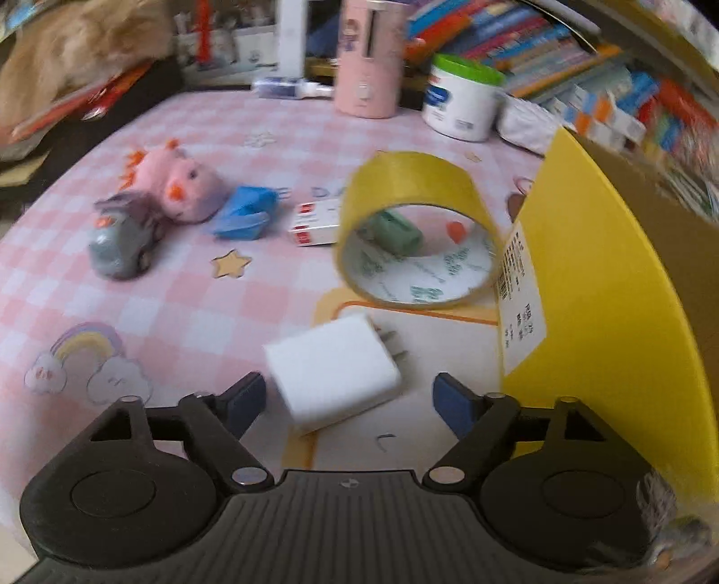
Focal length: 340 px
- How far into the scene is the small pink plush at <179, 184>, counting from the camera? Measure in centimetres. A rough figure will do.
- Somewhere near 20 centimetres.
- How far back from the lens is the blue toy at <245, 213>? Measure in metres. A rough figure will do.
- Close to 0.21 metres.
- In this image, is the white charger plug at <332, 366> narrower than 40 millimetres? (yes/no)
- no
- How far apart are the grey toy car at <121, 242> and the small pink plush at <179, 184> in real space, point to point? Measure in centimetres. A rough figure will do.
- I get 6 centimetres.
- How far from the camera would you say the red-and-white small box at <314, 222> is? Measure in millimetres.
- Its depth is about 217 millimetres.
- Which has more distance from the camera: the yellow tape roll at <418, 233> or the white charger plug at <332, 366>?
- The yellow tape roll is further.
